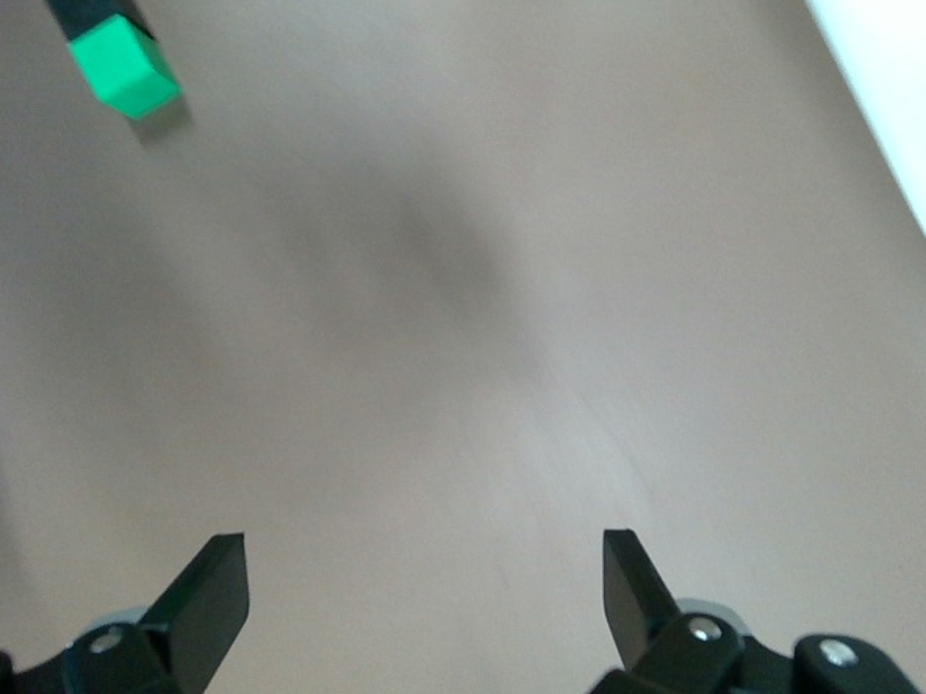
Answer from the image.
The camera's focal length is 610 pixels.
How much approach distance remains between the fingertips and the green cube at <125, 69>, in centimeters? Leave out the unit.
18.9
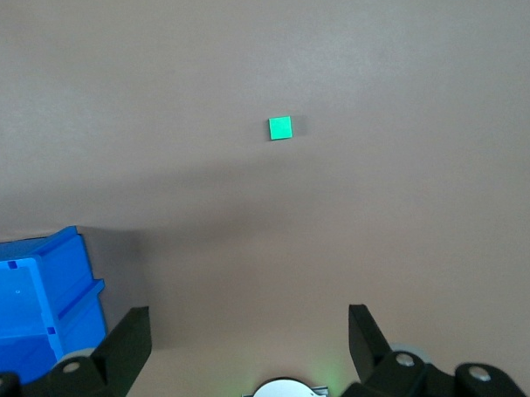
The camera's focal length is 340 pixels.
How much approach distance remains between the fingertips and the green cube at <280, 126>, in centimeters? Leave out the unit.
41.9
